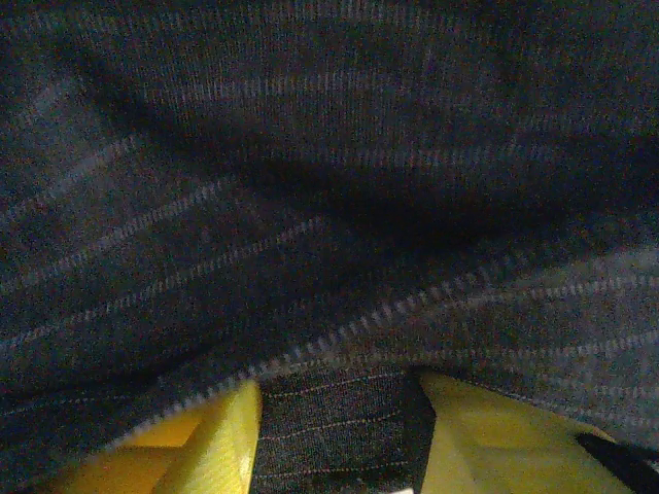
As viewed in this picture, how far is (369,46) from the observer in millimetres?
79

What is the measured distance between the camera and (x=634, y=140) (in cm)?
8.3

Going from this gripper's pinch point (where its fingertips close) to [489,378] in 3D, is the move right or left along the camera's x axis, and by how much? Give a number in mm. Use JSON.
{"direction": "right", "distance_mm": 36}

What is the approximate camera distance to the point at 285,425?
0.323ft

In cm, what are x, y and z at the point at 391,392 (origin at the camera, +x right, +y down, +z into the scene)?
(1.6, 3.5, 9.8)

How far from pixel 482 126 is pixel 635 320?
0.056 metres

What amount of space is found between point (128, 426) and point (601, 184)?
0.337 ft

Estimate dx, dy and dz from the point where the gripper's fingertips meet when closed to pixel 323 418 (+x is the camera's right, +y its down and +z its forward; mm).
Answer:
(-2, 8, 4)

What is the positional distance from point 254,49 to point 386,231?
0.148 ft

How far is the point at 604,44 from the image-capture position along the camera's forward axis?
0.257ft

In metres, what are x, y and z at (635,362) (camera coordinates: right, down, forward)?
(0.070, 0.026, 0.091)

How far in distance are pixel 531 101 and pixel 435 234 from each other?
34 mm

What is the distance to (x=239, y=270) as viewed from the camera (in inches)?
3.32

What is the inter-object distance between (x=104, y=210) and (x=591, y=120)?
0.102m

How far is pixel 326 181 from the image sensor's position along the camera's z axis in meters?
0.084

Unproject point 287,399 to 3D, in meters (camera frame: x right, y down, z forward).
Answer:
(-0.010, 0.037, 0.098)

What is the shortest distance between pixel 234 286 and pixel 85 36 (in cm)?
5.7

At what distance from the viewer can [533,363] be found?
8.9 centimetres

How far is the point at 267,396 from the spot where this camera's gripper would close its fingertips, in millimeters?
16

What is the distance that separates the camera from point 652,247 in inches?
3.24

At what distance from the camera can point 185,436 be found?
2.88 inches
